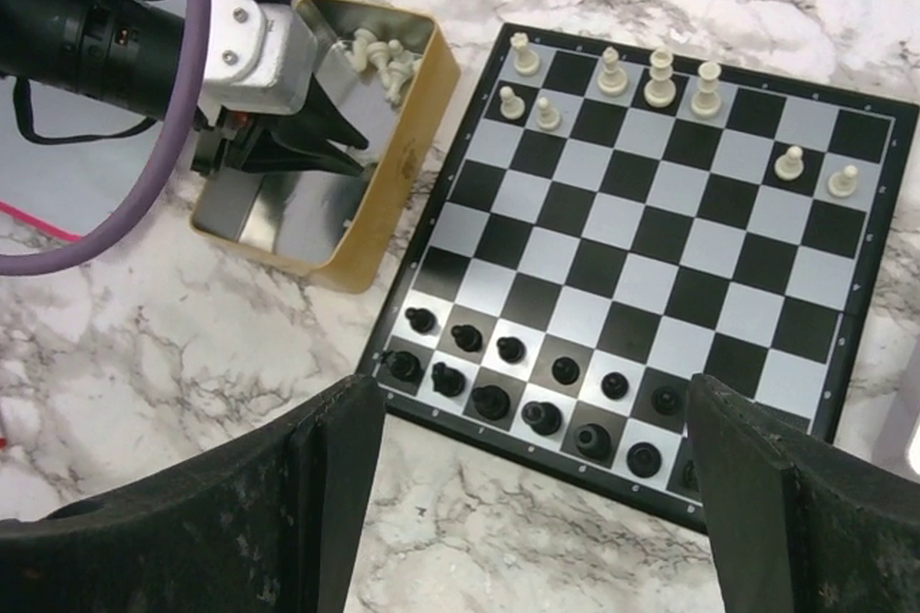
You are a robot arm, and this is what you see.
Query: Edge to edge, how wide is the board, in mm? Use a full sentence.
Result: Width-wise, the board comes in at 280 mm.
